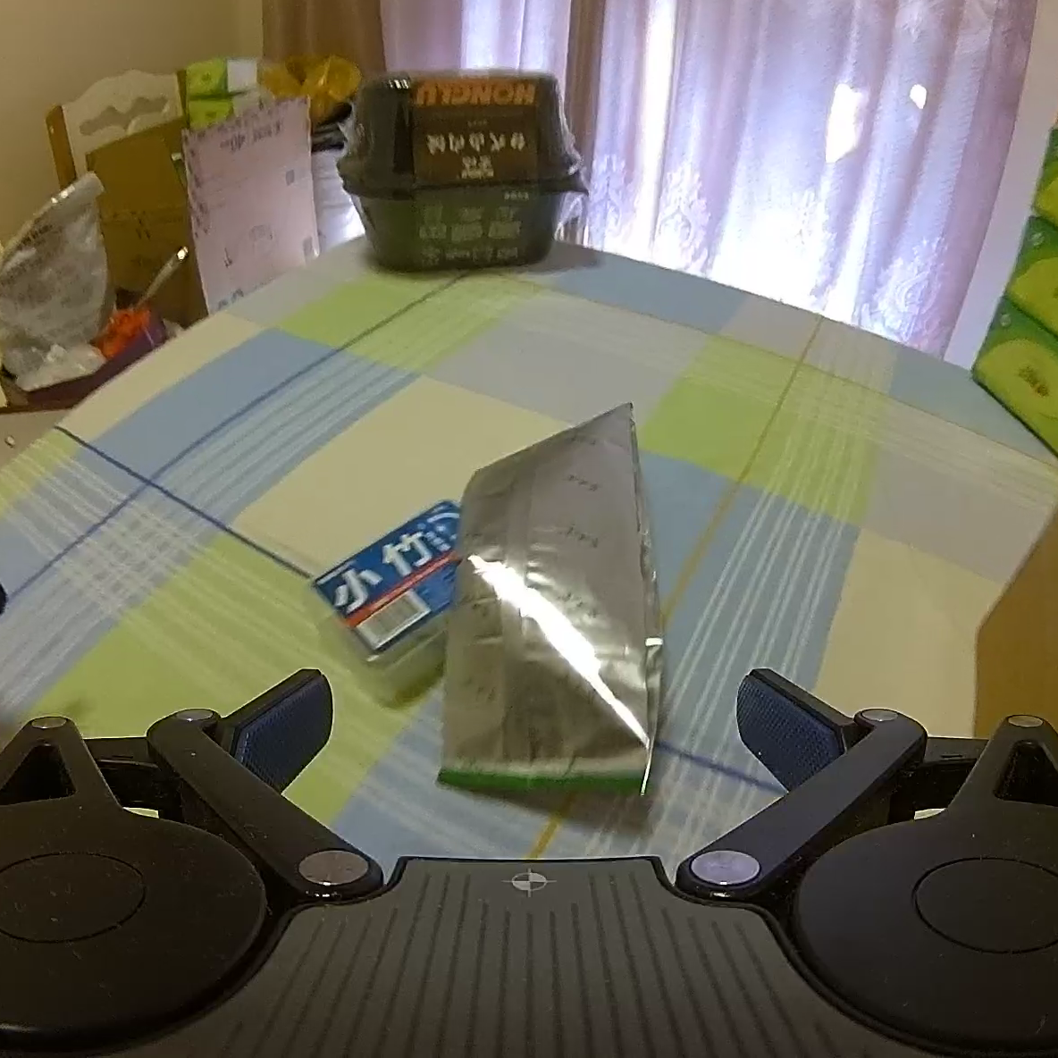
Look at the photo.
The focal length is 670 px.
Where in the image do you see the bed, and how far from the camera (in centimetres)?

can't see any bed

Point to a blue label.

(388, 585)

